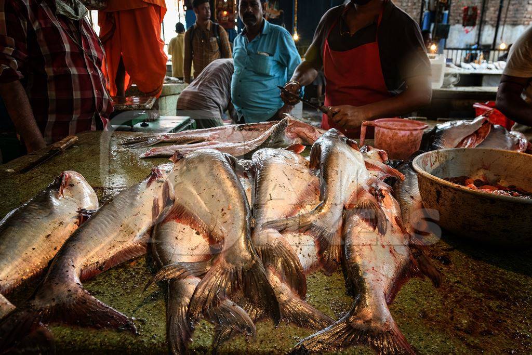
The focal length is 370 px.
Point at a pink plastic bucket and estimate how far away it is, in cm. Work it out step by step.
Position in the image: (396, 135)
Edge pixels: (360, 131), (421, 139)
Span in the image = √((421 − 360)² + (139 − 131)²) = 62 px
True span ≈ 20.3 cm
Distance from the camera = focal length × true span ÷ span in the image = 370 × 20.3 ÷ 62 = 121.1 cm
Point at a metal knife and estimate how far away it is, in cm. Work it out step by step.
Position in the image: (51, 153)
Edge pixels: (19, 173), (76, 136)
Span in the image = √((76 − 19)² + (173 − 136)²) = 68 px
True span ≈ 24.7 cm
Distance from the camera = focal length × true span ÷ span in the image = 370 × 24.7 ÷ 68 = 134.4 cm
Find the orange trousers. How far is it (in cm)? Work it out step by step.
Position in the image: (134, 48)
Edge pixels: (128, 9), (147, 94)
Span in the image = √((147 − 128)² + (94 − 9)²) = 87 px
True span ≈ 49.5 cm
Distance from the camera = focal length × true span ÷ span in the image = 370 × 49.5 ÷ 87 = 210.5 cm
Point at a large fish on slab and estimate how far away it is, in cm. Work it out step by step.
Position in the image: (241, 148)
Edge pixels: (140, 156), (320, 131)
Span in the image = √((320 − 140)² + (156 − 131)²) = 182 px
True span ≈ 67.7 cm
Distance from the camera = focal length × true span ÷ span in the image = 370 × 67.7 ÷ 182 = 137.6 cm
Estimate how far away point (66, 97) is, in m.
1.507
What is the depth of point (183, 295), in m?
0.688
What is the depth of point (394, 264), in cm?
76.5
